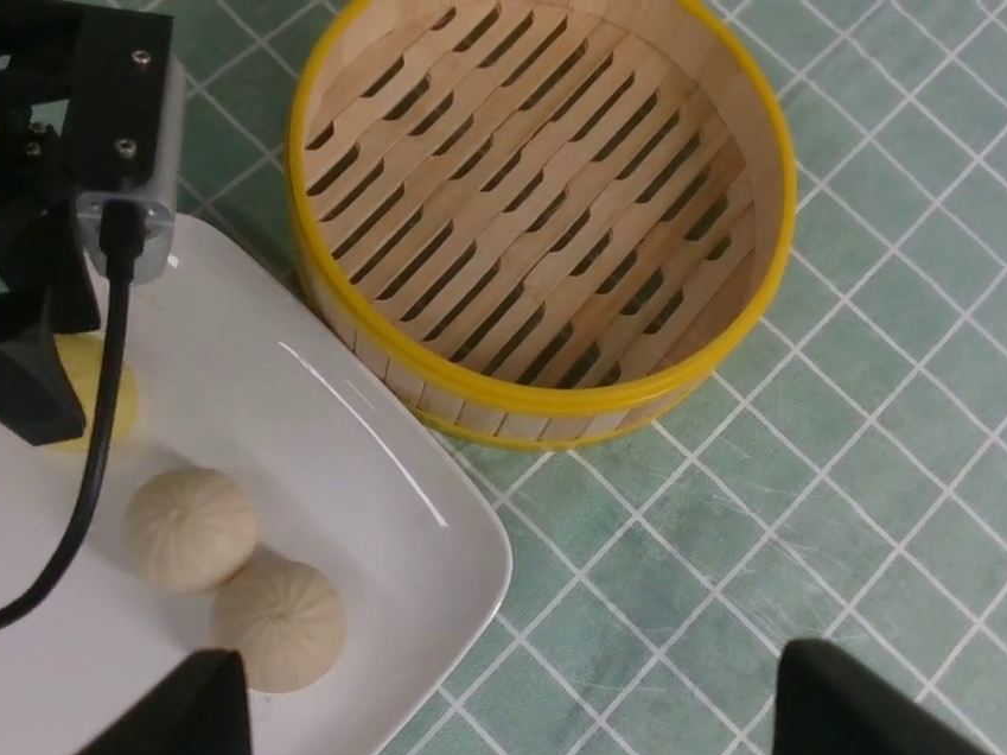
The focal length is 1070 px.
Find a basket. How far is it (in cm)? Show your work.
Pixel: (545, 170)
Opposite edges: (294, 224), (792, 224)
Size in pixels = 792 − 294 = 498 px
Actual size ≈ 21.5 cm
Distance = focal length × actual size / size in pixels = 1070 × 21.5 / 498 = 46.2 cm
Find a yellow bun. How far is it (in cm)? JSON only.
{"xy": [81, 348], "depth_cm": 40.2}
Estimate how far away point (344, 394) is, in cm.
47.9
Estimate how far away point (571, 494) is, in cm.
49.1
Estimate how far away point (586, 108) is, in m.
0.523
